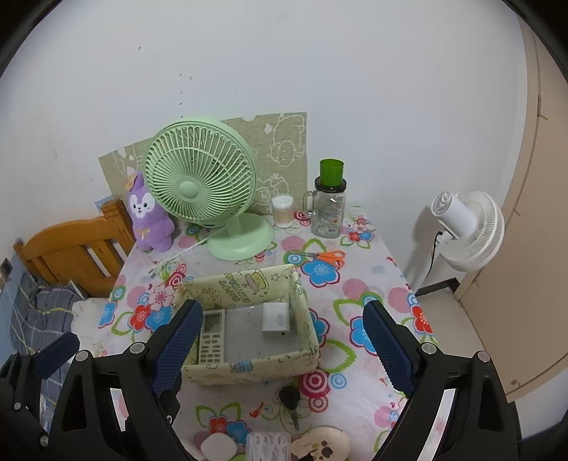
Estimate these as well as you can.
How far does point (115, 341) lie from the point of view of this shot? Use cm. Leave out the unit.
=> 33.5
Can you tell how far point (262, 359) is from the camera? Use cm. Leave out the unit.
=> 23.5
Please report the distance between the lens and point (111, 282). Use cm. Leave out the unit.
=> 71.5
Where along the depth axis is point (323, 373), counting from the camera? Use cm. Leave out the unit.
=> 29.9
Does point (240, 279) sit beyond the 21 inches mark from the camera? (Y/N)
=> N.
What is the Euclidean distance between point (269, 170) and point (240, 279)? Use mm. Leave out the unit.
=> 336
